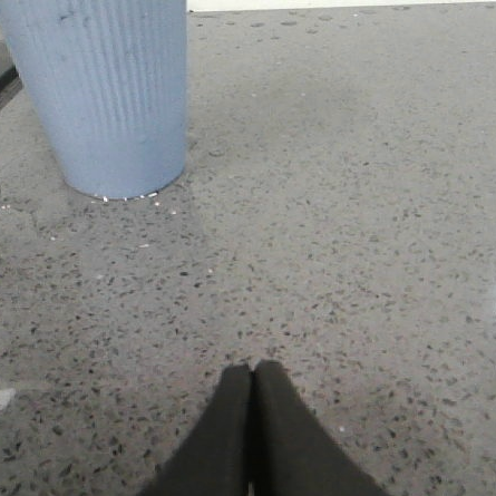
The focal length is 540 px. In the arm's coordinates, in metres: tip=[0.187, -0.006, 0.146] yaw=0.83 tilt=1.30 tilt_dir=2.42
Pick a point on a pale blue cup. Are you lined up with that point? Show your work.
Pale blue cup: pixel (108, 94)
Spot straight below the gripper: (267, 484)
Offset right in the picture: about -0.052 m
Offset up in the picture: about 0.130 m
Picture right, in the arm's axes = (cos(yaw), sin(yaw)) = (cos(0.83), sin(0.83)) = (0.675, 0.738)
Picture up, in the arm's axes = (-sin(yaw), cos(yaw)) = (-0.738, 0.675)
Move = offset right * picture right + offset up * picture up = -0.052 * (0.675, 0.738) + 0.130 * (-0.738, 0.675) = (-0.131, 0.049) m
Target = tip + move = (0.187, -0.006) + (-0.131, 0.049) = (0.056, 0.043) m
Distance to move = sqrt((-0.131)^2 + 0.049^2) = 0.140 m
Lined up (within 0.02 m)? 0.140 >= 0.02, so no
